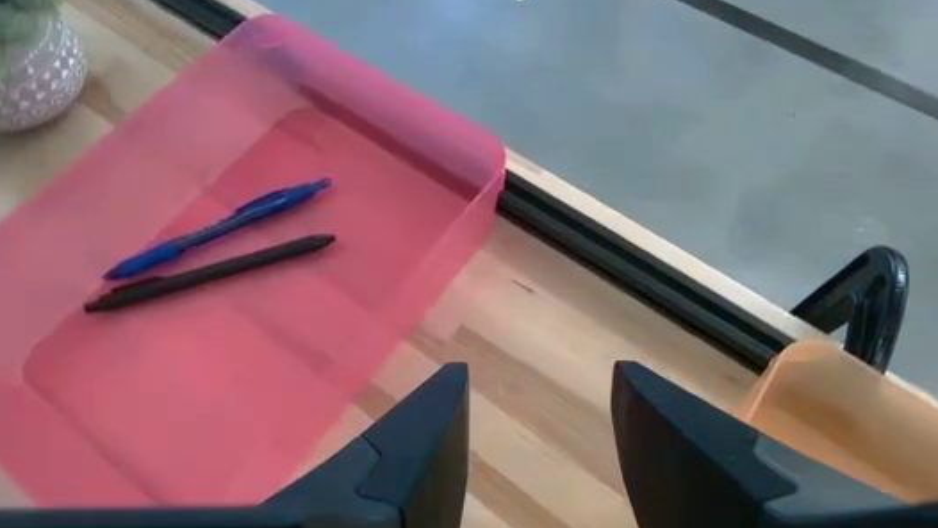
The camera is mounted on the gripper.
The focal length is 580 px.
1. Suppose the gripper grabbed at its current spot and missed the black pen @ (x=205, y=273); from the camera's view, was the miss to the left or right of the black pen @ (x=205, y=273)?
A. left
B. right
B
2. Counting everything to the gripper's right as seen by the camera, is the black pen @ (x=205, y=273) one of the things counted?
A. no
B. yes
A
